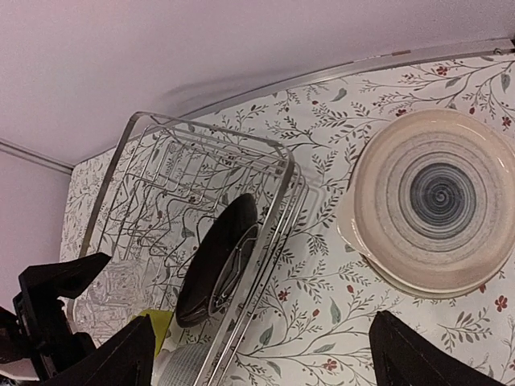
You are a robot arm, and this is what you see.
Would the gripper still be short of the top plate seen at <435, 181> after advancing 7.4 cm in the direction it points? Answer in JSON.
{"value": true}
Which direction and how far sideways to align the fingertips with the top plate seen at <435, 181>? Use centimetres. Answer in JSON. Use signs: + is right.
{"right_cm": 17.8}
